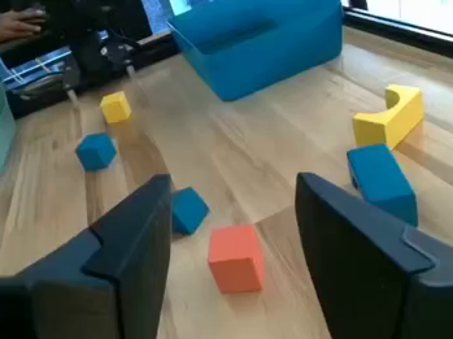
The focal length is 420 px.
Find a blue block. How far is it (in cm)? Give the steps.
Position in the image: (96, 150)
Opposite edges: (79, 160), (112, 143)
Size in the image = √((112 - 79)² + (160 - 143)²) = 37 px
True size ≈ 3.9 cm
Depth = focal length × true size / size in the image = 420 × 3.9 / 37 = 44.3 cm
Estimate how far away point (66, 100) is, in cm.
70.6
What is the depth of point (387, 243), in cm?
6.8
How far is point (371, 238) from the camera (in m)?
0.07
